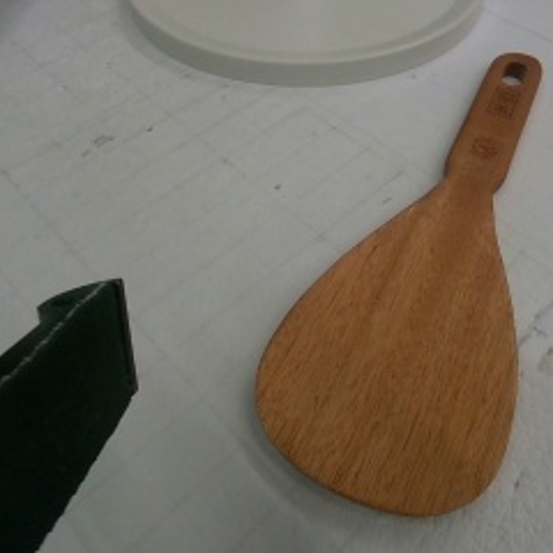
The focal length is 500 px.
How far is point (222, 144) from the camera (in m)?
0.219
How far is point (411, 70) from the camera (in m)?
0.248
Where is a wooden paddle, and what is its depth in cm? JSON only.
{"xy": [385, 392], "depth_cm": 14.8}
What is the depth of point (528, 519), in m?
0.136
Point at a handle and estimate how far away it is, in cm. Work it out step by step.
Location: (480, 157)
Opposite edges: (470, 109), (522, 128)
Size in pixels = √((522 − 470)² + (128 − 109)²) = 55 px
Real size ≈ 2.3 cm
Depth = focal length × real size / size in pixels = 500 × 2.3 / 55 = 20.9 cm
